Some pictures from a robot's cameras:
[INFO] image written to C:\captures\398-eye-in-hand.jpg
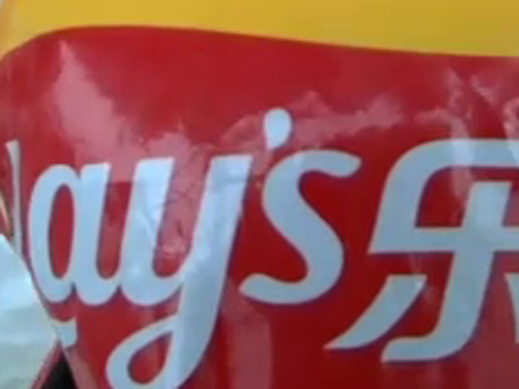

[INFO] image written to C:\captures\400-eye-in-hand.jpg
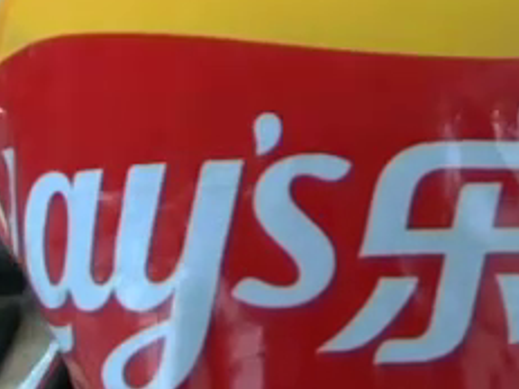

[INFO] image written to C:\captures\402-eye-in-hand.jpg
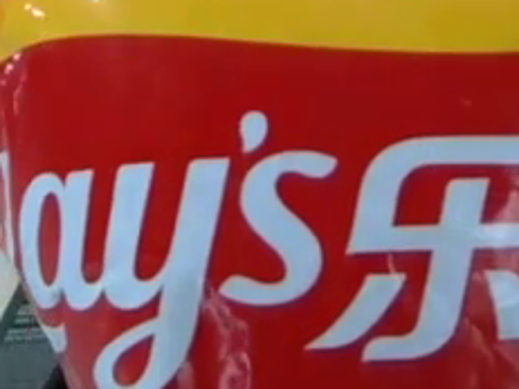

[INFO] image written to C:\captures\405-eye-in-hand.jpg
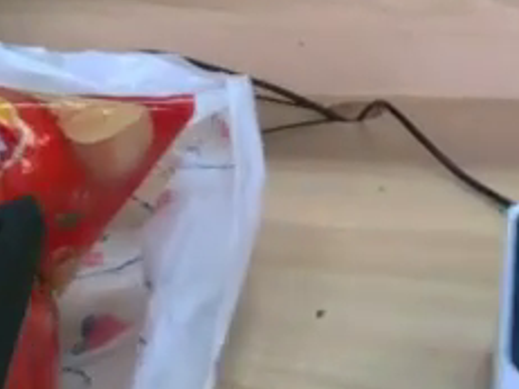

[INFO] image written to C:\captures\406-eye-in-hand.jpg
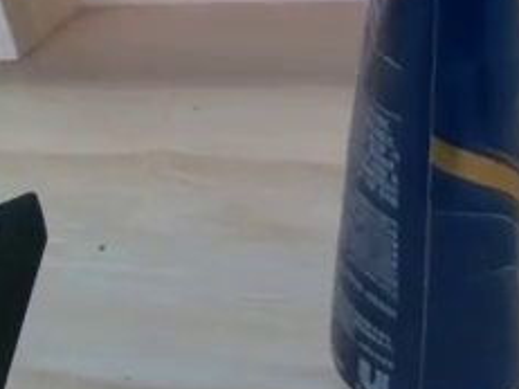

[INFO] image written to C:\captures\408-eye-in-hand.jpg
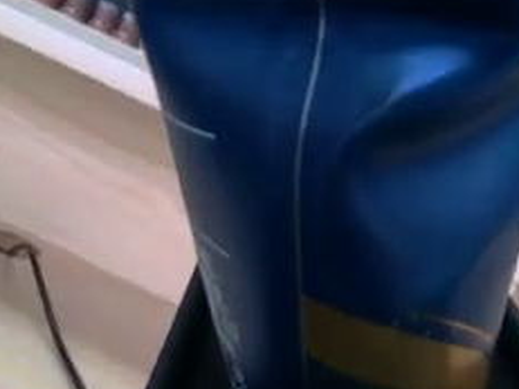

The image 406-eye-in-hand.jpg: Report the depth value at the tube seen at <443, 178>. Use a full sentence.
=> The picture puts the tube seen at <443, 178> at a depth of 13.6 cm.
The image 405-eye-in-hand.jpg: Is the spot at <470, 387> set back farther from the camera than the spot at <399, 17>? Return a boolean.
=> False
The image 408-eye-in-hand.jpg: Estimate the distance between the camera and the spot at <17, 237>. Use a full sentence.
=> The camera is separated from the spot at <17, 237> by 58.5 cm.
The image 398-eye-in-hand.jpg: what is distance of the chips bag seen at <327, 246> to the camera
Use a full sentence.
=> From the lens, the chips bag seen at <327, 246> is about 5.8 cm away.
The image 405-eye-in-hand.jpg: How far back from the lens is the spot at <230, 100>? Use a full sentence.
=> The picture puts the spot at <230, 100> at a depth of 37.7 cm.
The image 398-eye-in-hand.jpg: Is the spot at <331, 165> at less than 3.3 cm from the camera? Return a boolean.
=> False
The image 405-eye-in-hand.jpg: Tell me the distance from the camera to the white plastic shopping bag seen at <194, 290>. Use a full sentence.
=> From where the picture was taken, the white plastic shopping bag seen at <194, 290> is about 29.7 cm away.
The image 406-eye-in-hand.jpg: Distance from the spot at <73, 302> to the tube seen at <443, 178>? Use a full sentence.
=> The estimated distance from the spot at <73, 302> to the tube seen at <443, 178> is 18.6 cm.
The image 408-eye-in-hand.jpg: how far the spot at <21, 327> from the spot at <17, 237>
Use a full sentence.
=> The 3D distance between the spot at <21, 327> and the spot at <17, 237> comes to 13.6 cm.
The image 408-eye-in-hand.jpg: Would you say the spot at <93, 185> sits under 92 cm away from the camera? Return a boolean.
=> True
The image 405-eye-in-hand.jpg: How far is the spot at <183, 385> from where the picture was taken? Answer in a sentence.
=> The camera's distance to the spot at <183, 385> comes out to 26.3 cm.
